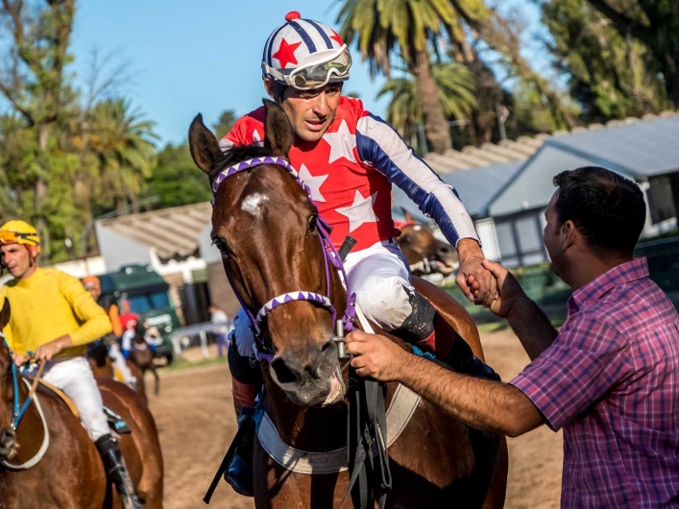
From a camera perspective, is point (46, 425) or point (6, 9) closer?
point (46, 425)

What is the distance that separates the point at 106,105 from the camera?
56841mm

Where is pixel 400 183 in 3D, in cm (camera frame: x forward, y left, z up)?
(413, -26, 30)

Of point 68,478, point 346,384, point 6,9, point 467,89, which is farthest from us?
point 467,89

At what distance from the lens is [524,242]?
2903 centimetres

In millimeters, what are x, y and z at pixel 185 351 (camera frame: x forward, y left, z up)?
(33456, 5330, -3348)

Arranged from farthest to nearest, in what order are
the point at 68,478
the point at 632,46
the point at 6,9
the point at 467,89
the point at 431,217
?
the point at 467,89 → the point at 632,46 → the point at 6,9 → the point at 68,478 → the point at 431,217

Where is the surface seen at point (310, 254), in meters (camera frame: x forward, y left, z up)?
(3.23, 0.10, 0.00)

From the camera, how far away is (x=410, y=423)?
3833 millimetres

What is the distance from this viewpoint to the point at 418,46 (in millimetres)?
33976

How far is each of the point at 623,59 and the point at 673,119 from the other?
14812 mm

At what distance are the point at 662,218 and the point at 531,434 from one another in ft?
58.0

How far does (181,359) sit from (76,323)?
22722mm

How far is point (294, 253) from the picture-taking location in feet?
10.3

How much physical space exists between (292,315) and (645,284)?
1.08m

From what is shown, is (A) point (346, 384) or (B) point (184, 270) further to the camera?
(B) point (184, 270)

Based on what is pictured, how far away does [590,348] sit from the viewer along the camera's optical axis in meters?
2.75

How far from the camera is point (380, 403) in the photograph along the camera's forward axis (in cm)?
364

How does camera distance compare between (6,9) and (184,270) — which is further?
(184,270)

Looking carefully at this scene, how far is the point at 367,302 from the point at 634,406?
1.21 metres

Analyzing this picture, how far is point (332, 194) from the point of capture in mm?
4121

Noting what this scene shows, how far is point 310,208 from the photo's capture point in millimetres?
3285

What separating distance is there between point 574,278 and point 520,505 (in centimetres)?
538
